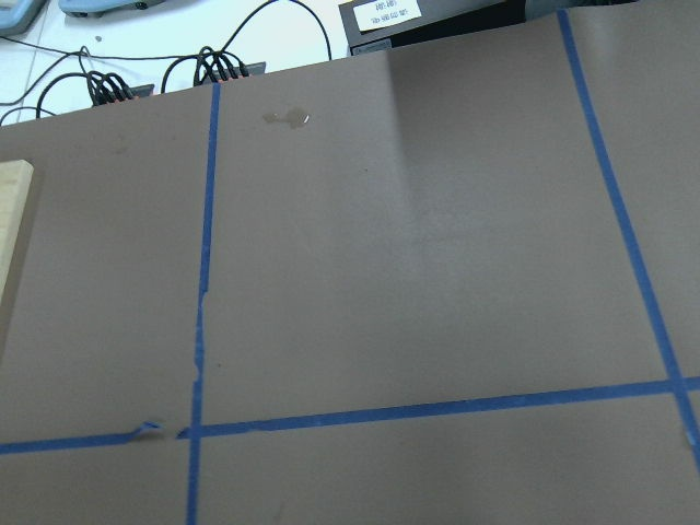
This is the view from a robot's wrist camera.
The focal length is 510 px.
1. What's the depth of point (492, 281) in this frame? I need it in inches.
17.9 in
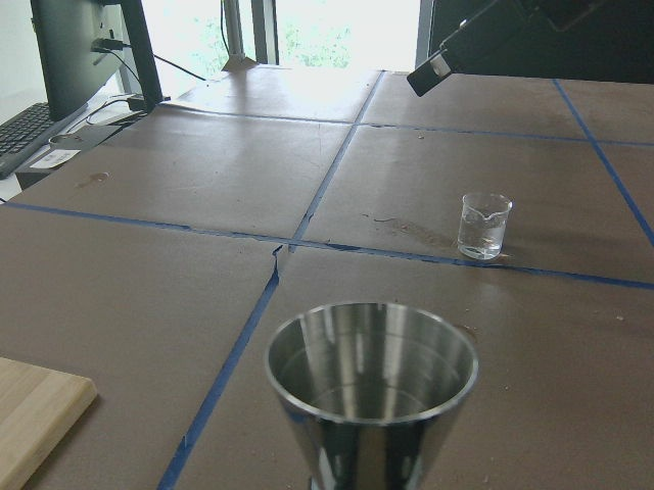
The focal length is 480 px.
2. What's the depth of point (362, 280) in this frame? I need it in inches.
19.0 in
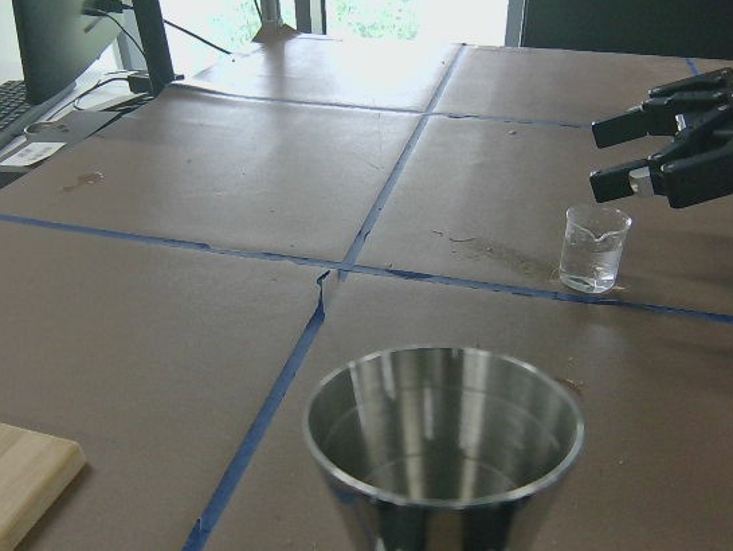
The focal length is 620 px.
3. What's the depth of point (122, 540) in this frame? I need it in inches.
13.0 in
